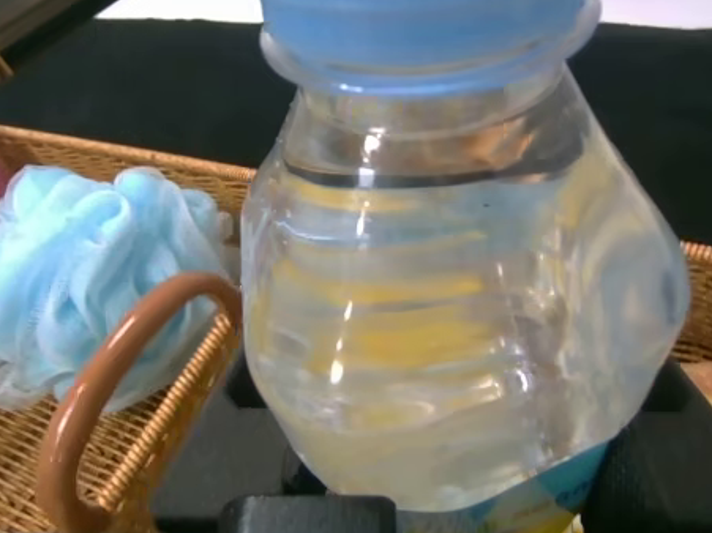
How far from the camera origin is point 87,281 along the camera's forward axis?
250 millimetres

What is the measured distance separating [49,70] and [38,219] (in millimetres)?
512

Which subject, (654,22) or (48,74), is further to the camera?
(48,74)

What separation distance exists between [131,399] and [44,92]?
50.5 cm

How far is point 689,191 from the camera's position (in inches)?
12.44

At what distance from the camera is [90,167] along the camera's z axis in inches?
16.08

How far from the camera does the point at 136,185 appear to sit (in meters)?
0.277

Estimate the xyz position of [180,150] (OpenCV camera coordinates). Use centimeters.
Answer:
(-15.8, -10.6, 48.3)

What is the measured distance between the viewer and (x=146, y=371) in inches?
10.46

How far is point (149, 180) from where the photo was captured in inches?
11.06

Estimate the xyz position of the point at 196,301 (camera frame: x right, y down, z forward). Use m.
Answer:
(-0.080, 0.018, 0.268)

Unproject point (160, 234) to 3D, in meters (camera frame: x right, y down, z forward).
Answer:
(-0.101, -0.017, 0.275)

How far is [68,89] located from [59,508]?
574 mm

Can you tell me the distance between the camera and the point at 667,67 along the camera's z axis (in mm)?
399

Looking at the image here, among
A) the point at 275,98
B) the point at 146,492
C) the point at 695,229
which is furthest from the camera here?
the point at 275,98

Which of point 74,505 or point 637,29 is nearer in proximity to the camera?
point 74,505

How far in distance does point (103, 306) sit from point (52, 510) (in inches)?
3.97

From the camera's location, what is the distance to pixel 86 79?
62.4cm

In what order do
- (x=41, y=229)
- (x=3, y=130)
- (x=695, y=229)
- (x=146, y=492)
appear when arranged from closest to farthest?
(x=146, y=492), (x=41, y=229), (x=695, y=229), (x=3, y=130)

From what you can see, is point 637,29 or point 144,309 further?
point 637,29

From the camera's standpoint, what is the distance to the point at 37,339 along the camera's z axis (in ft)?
0.829

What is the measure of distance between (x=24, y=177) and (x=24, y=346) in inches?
3.55

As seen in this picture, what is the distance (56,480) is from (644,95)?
1.431ft
